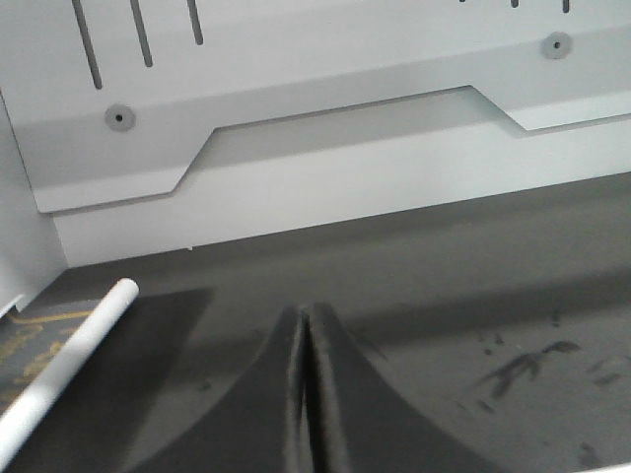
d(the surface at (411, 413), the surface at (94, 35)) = 958 mm
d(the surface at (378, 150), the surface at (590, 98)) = 430 mm
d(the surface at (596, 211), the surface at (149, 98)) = 830 mm
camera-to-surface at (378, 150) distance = 980 mm
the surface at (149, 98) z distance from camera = 907 mm
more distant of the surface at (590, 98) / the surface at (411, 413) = the surface at (590, 98)
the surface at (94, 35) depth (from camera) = 870 mm
